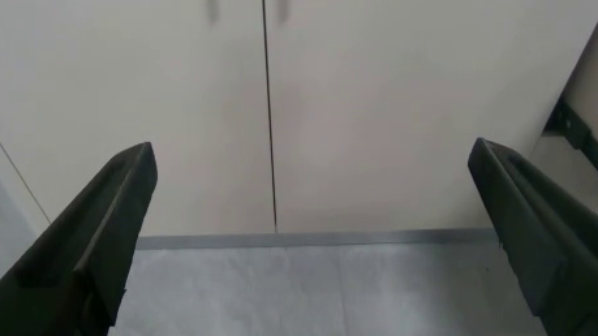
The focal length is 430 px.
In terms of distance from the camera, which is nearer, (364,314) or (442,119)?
(442,119)

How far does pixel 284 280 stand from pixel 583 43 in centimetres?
59.4

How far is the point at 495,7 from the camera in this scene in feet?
1.603

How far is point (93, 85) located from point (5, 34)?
105mm

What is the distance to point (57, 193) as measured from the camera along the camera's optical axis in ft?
2.120

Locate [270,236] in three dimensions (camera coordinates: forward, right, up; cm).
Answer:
(84.1, -5.8, -13.5)

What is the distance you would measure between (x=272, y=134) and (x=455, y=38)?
26.0 cm

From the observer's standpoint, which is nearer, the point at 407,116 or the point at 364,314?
the point at 407,116

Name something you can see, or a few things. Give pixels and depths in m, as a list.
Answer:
- cabinet doors (261, 67): 0.518 m

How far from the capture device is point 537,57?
1.768 feet

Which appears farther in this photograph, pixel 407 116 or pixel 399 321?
pixel 399 321

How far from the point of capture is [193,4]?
1.513ft

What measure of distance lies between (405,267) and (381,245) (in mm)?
66

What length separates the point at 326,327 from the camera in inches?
29.36

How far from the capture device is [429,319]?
759mm

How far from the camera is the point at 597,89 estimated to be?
561 mm

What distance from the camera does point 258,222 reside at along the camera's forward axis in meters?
0.718

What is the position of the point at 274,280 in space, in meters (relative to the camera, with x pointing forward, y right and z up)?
(0.805, -0.048, -0.214)
